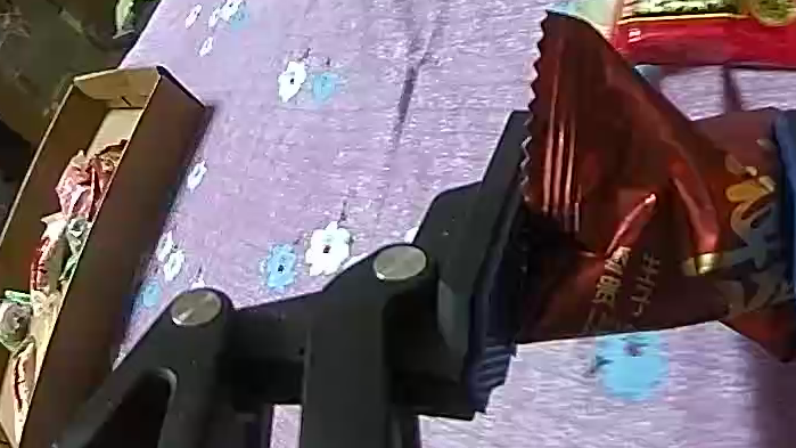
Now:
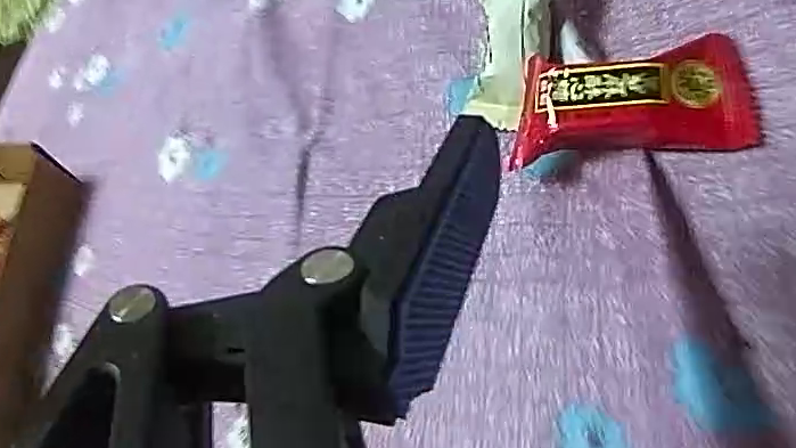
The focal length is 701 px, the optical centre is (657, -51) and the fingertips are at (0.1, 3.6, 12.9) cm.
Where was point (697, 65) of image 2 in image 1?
out of view
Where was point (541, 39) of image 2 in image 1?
out of view
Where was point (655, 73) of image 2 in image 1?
out of view
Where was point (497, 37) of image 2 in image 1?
out of view
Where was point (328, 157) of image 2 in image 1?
[433, 75]
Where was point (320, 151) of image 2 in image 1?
[427, 69]
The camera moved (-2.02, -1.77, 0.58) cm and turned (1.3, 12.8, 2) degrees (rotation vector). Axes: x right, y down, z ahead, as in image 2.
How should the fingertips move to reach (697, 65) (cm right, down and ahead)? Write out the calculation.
Match in image 1: out of view, so can't triangulate
Depth by eye ≈ 18.9 cm
Right of the camera = (x - centre x) · depth / focal length = (697 - 657) · 18.9 / 701 = 1.1 cm
Down from the camera = (y - centre y) · depth / focal length = (65 - (-51)) · 18.9 / 701 = 3.1 cm
From the fingertips = (right, down, depth) - fingertips = (1.1, 3.1, 18.9) - (0.1, 3.6, 12.9) = (1.0, -0.5, 6.0) cm
Is that point where the fingertips would close? no
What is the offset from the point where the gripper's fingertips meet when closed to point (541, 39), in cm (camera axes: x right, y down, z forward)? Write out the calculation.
Match in image 1: out of view, so can't triangulate
Depth by eye ≈ 21.1 cm
Right of the camera = (x - centre x) · depth / focal length = (541 - 657) · 21.1 / 701 = -3.5 cm
Down from the camera = (y - centre y) · depth / focal length = (39 - (-51)) · 21.1 / 701 = 2.7 cm
From the fingertips = (right, down, depth) - fingertips = (-3.5, 2.7, 21.1) - (0.1, 3.6, 12.9) = (-3.6, -0.9, 8.2) cm
Is that point where the fingertips would close? no
